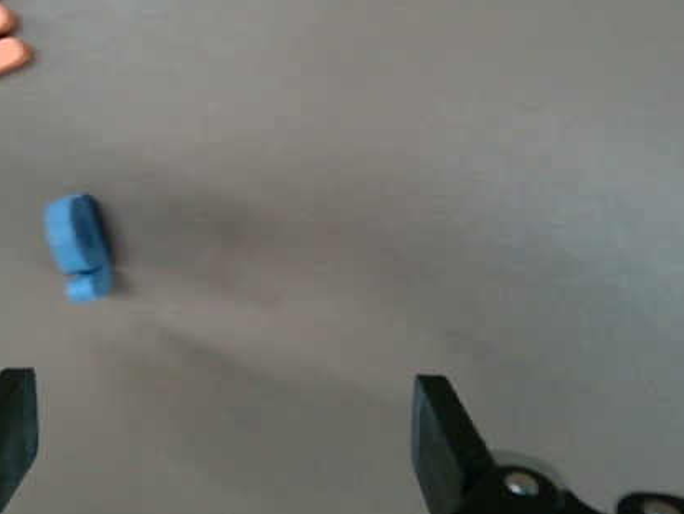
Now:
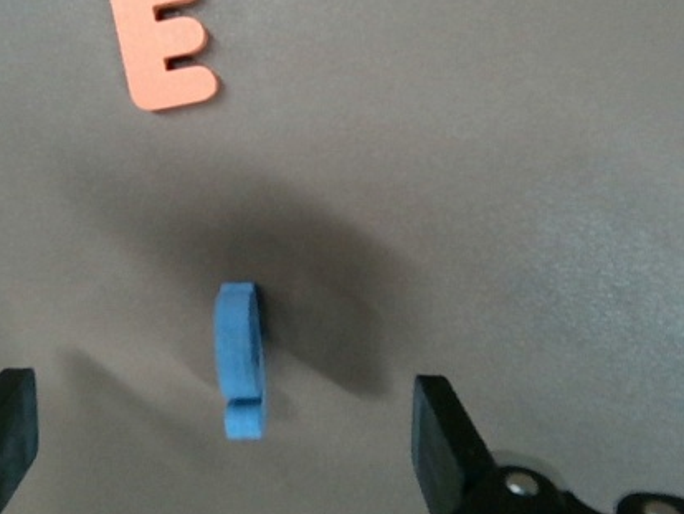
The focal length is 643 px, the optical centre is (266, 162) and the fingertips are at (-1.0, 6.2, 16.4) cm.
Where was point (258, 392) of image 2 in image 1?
[92, 267]
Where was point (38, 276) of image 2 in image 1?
out of view
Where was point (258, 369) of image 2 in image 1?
[92, 250]
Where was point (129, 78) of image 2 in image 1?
out of view
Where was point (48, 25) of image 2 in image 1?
out of view
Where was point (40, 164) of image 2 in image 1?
out of view
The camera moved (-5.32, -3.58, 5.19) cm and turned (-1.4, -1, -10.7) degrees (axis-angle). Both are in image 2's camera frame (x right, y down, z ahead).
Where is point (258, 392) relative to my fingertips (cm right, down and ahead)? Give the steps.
Match in image 1: (92, 267)
Lens distortion: small
With the camera's turn undone = (92, 267) rotated by (1.4, 1, 10.7) degrees = (90, 218)
Parallax in y = 218 - 392 = -174 px
Pixels from centre = 218 - 162 = 56 px
Depth = (focal length * move down - pixels from centre * move ahead) / parallax = (643 * (-3.58) - 56 * 5.19) / (-174) = (-2301.94 - 290.64) / (-174) = -2592.58 / (-174) = 14.9 cm
Right of the camera = (x - centre x) * depth / focal length = (258 - 266) * 14.9 / 643 = -0.2 cm
Down from the camera = (y - centre y) * depth / focal length = (392 - 162) * 14.9 / 643 = 5.3 cm
From the fingertips = (right, down, depth) - fingertips = (-0.2, 5.3, 14.9) - (-1.0, 6.2, 16.4) = (0.8, -0.9, -1.5) cm
Between the fingers? yes
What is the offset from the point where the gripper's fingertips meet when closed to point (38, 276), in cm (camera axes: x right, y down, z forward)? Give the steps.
Match in image 1: out of view, so can't triangulate
Depth by eye: about 16.4 cm
Right of the camera = (x - centre x) * depth / focal length = (38 - 266) * 16.4 / 643 = -5.8 cm
Down from the camera = (y - centre y) * depth / focal length = (276 - 162) * 16.4 / 643 = 2.9 cm
From the fingertips = (right, down, depth) - fingertips = (-5.8, 2.9, 16.4) - (-1.0, 6.2, 16.4) = (-4.8, -3.3, 0.0) cm
Between the fingers? no
